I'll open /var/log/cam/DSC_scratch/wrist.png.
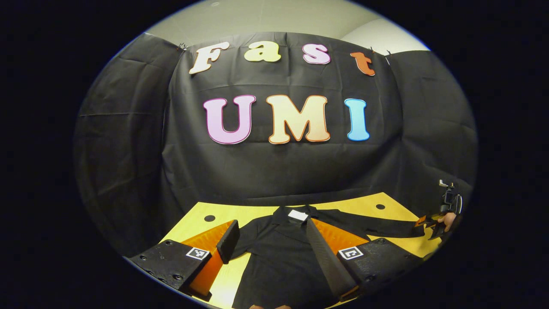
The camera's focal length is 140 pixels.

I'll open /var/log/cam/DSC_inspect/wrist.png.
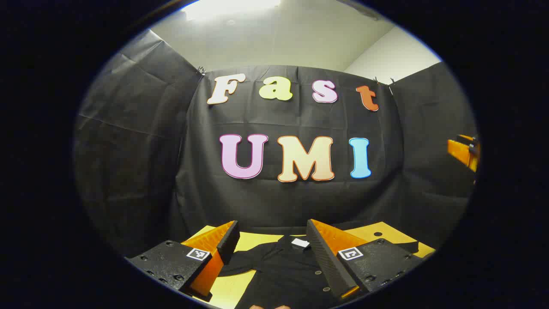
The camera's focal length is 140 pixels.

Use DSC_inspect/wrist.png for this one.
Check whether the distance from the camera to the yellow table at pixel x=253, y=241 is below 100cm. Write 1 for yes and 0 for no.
1
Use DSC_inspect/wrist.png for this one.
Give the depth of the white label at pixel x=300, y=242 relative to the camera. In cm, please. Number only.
52.3
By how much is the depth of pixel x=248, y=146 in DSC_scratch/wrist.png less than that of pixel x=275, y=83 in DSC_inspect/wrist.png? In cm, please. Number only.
14.5
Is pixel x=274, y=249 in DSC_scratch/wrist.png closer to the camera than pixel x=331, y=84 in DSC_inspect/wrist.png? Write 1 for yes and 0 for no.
1
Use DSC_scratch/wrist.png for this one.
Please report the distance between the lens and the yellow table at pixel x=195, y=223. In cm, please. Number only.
46.4
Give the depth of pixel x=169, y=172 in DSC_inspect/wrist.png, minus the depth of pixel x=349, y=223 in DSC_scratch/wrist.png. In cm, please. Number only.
28.1
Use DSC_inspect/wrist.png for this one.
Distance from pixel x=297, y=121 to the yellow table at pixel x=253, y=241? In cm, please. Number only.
83.4
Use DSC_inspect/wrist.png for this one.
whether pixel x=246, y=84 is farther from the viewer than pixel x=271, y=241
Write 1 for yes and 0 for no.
1
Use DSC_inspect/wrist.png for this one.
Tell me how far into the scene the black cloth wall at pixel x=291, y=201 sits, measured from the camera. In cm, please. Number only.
78.8
